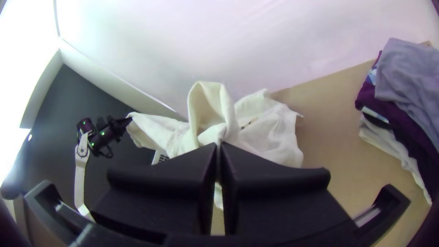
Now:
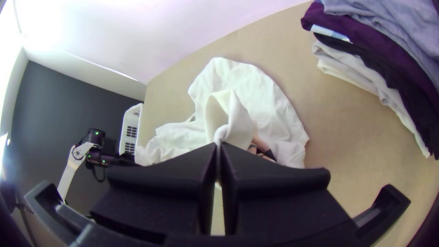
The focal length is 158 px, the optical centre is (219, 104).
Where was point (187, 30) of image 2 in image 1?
[237, 76]
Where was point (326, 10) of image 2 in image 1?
[376, 96]
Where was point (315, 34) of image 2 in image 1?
[363, 113]
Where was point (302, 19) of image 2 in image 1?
[355, 100]
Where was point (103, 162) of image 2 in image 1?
hidden
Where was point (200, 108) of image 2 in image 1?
hidden
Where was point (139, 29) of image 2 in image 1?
[189, 67]
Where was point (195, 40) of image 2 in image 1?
[242, 86]
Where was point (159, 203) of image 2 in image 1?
on the gripper
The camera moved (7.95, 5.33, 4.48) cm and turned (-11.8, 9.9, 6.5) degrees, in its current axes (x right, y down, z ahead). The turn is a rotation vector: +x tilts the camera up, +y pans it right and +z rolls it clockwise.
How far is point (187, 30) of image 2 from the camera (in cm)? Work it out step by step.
In image 1: (237, 76)
Lens distortion: too large to triangulate
Estimated depth ≈ 62.1 cm
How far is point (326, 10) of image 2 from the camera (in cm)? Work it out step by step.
In image 1: (376, 96)
Lens distortion: too large to triangulate
Estimated depth ≈ 15.6 cm
